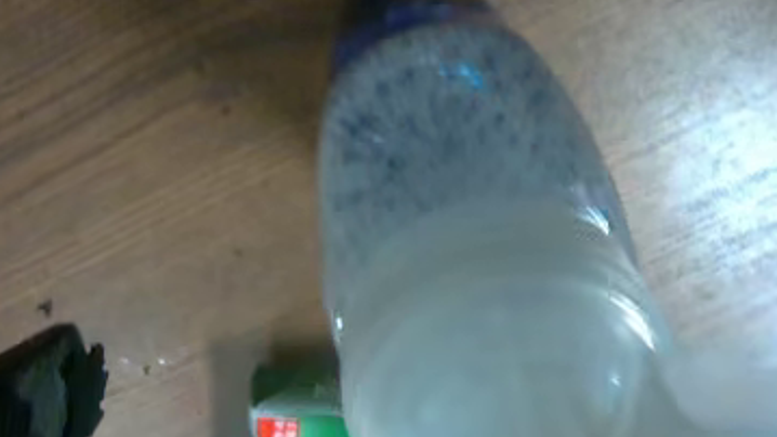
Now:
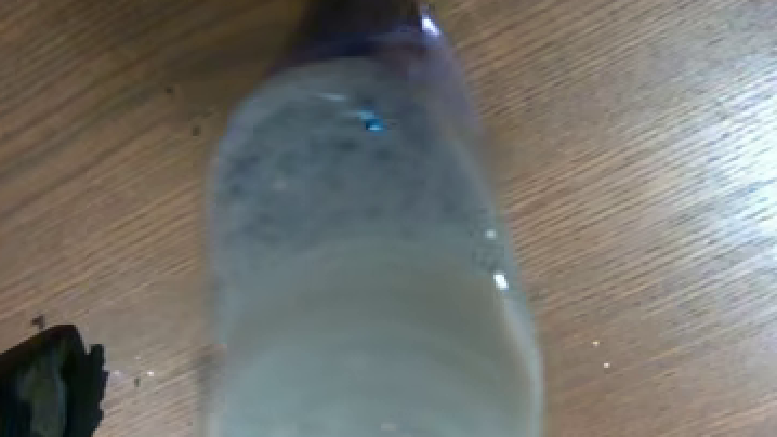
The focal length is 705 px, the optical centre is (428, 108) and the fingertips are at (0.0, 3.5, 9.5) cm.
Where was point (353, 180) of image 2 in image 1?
[473, 143]
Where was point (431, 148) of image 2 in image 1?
[548, 111]
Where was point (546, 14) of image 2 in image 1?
out of view
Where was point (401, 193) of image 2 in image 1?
[519, 156]
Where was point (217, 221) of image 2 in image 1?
[330, 184]
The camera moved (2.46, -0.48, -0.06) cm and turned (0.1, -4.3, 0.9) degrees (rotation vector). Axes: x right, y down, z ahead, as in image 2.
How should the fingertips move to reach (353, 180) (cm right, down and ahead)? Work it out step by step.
Match in image 1: (473, 143)
Lens distortion: small
Corrected for the turn = (473, 143) rotated by (-0.1, 4.3, -0.9) degrees = (527, 143)
Parallax in x = 527 - 353 = 174 px
Pixels from centre = 527 - 428 = 99 px
Depth = (focal length * move right - pixels from centre * move ahead) / parallax = (705 * 2.46 - 99 * (-0.06)) / 174 = (1734.3 - (-5.94)) / 174 = 1740.24 / 174 = 10.0 cm
Right of the camera = (x - centre x) * depth / focal length = (353 - 428) * 10.0 / 705 = -1.1 cm
Down from the camera = (y - centre y) * depth / focal length = (180 - 108) * 10.0 / 705 = 1.0 cm
From the fingertips = (right, down, depth) - fingertips = (-1.1, 1.0, 10.0) - (0.0, 3.5, 9.5) = (-1.1, -2.5, 0.5) cm
Between the fingers? no
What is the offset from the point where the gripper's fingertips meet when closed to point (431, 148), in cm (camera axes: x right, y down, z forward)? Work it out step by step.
Match in image 1: (548, 111)
Lens distortion: small
Corrected for the turn = (548, 111) rotated by (-0.1, 4.3, -0.9) degrees = (603, 110)
Parallax in x = 603 - 431 = 172 px
Pixels from centre = 603 - 428 = 175 px
Depth = (focal length * move right - pixels from centre * move ahead) / parallax = (705 * 2.46 - 175 * (-0.06)) / 172 = (1734.3 - (-10.5)) / 172 = 1744.8 / 172 = 10.1 cm
Right of the camera = (x - centre x) * depth / focal length = (431 - 428) * 10.1 / 705 = 0.0 cm
Down from the camera = (y - centre y) * depth / focal length = (148 - 108) * 10.1 / 705 = 0.6 cm
From the fingertips = (right, down, depth) - fingertips = (0.0, 0.6, 10.1) - (0.0, 3.5, 9.5) = (0.0, -2.9, 0.6) cm
Between the fingers? no
